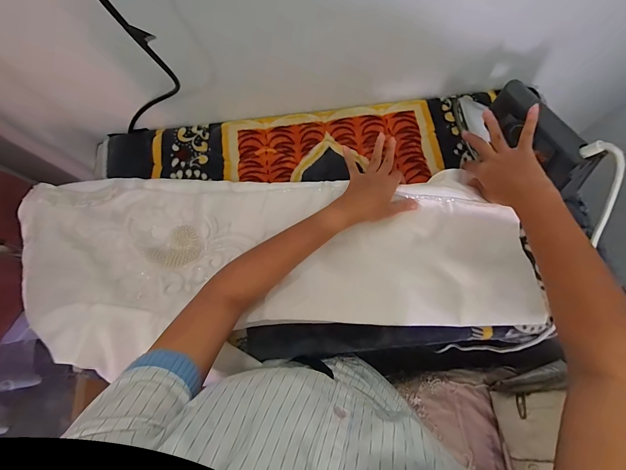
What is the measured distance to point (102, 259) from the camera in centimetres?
42.3

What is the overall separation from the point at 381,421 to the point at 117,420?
20.0cm

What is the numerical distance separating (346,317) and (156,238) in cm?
30.5

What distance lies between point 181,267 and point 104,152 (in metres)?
0.296

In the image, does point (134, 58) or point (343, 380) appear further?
point (134, 58)

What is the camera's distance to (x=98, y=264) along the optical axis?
1.375 ft

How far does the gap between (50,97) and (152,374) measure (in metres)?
0.437

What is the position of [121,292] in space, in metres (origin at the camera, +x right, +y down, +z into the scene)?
(-0.264, 0.080, 0.412)

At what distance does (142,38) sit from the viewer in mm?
303

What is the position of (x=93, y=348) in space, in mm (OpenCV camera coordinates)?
(-296, 154, 403)

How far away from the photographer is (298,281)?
422 mm

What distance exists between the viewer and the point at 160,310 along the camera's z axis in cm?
41.0

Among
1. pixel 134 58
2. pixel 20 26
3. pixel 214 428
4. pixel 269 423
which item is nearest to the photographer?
pixel 214 428

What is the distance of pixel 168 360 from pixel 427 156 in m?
0.461

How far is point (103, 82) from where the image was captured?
1.558ft

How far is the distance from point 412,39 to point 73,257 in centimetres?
58.3

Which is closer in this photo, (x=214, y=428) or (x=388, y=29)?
(x=214, y=428)

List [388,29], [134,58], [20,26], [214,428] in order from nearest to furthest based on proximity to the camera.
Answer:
[214,428]
[20,26]
[388,29]
[134,58]

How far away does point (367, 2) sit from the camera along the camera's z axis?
0.409m

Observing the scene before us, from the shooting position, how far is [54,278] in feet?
1.321

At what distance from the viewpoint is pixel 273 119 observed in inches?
21.07

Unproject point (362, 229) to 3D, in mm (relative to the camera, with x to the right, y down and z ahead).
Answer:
(71, -8, 430)

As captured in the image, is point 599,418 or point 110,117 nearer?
point 599,418
